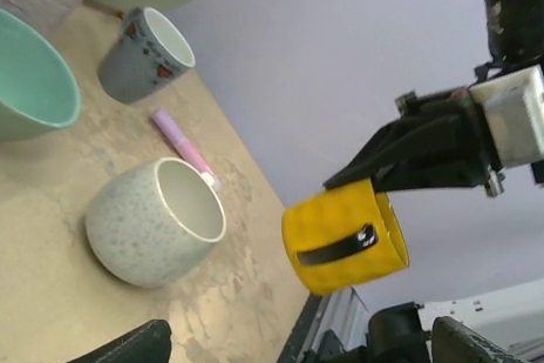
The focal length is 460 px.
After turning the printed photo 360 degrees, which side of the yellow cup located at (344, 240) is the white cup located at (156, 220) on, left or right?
Left
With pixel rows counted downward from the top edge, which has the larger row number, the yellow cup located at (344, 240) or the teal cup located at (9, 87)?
The yellow cup
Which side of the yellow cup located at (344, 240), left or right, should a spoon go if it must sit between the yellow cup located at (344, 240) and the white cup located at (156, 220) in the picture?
Left
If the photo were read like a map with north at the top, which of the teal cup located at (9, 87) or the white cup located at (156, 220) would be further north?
The teal cup
